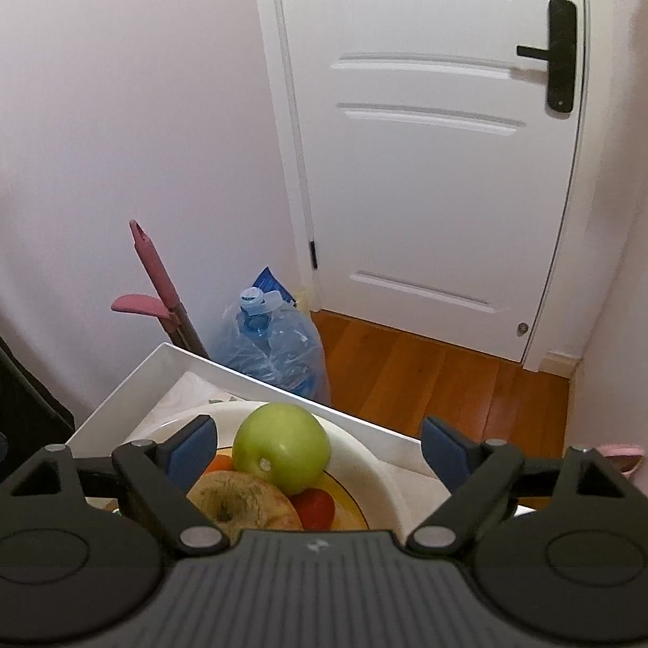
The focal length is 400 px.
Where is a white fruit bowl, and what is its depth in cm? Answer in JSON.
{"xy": [368, 479], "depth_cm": 21.2}
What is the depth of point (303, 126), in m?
1.04
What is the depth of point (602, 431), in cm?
70.4
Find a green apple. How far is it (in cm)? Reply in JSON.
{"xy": [282, 446], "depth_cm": 19.6}
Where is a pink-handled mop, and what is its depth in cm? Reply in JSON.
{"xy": [167, 309], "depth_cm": 46.1}
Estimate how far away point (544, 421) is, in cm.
105.8
